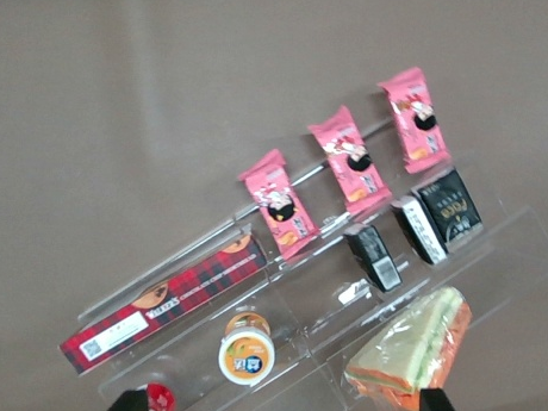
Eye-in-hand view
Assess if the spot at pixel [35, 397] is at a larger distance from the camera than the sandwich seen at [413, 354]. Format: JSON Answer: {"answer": true}
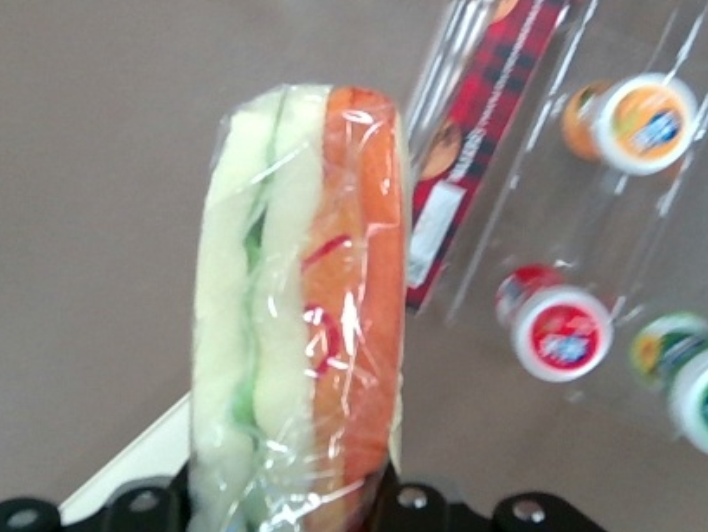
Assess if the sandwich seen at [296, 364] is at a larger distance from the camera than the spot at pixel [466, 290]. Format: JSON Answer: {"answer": false}
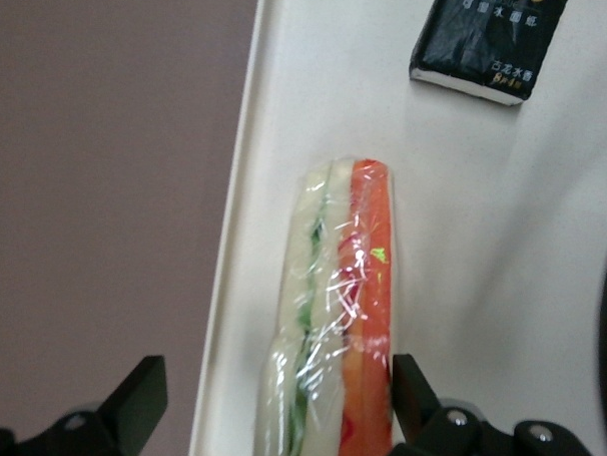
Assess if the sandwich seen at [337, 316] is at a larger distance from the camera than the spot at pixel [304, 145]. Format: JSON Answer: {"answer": false}
